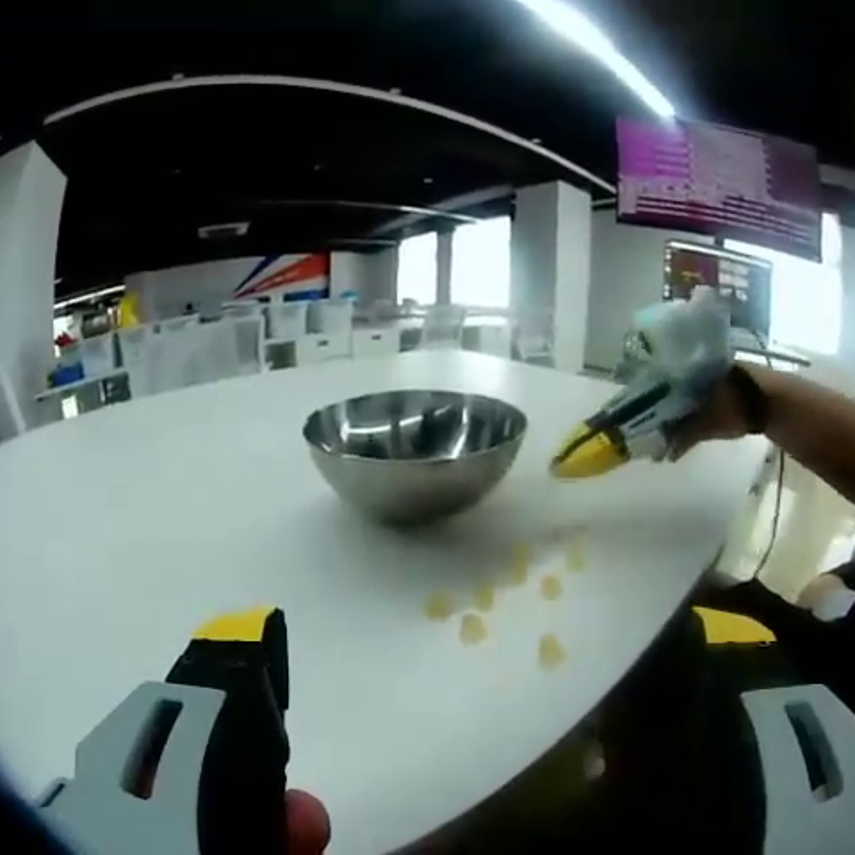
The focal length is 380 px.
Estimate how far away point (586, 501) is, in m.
0.367
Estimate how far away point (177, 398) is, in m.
0.744
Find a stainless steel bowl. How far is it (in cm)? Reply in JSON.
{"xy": [421, 467], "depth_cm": 24.4}
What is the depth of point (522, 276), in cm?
470.0
